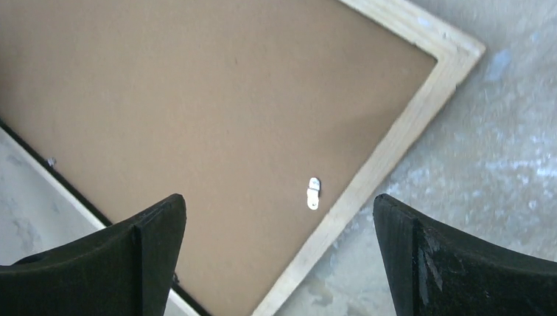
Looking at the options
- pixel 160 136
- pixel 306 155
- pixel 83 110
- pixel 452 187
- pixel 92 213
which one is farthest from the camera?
pixel 92 213

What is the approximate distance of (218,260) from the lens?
30.4cm

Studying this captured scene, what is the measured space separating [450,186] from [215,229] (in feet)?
0.649

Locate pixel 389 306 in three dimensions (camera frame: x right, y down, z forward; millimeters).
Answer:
(82, 110, 232)

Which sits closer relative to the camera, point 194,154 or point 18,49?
point 194,154

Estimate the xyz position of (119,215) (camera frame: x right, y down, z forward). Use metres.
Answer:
(-0.180, 0.065, 0.362)

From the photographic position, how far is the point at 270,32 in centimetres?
20.9

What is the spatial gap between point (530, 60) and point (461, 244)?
0.394ft

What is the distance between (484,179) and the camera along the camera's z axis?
0.580 feet

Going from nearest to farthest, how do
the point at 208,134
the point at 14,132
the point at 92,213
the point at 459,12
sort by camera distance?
the point at 459,12
the point at 208,134
the point at 92,213
the point at 14,132

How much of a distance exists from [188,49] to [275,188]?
0.124 metres

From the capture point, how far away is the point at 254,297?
0.971ft

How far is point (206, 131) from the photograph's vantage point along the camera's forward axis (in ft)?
0.856

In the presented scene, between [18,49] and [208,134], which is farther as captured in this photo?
[18,49]

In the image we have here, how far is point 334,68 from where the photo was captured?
19.6 centimetres

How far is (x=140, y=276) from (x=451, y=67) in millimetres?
169

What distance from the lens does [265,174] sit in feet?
0.808

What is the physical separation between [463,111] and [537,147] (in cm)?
3.9

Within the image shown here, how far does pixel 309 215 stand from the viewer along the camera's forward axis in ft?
0.782

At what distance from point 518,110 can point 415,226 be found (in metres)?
0.106

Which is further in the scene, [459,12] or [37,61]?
[37,61]

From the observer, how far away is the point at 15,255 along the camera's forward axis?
57.2 cm

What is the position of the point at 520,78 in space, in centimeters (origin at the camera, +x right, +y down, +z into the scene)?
(11.9, -3.9, 15.6)
